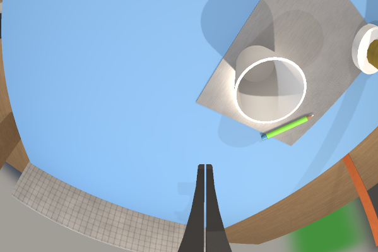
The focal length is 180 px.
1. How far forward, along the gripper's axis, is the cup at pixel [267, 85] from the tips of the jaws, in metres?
~0.168 metres
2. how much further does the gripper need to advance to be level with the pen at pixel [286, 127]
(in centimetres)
~17.8 centimetres
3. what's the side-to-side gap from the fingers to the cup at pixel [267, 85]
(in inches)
3.7 inches right
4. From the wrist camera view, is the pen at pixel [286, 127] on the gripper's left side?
No
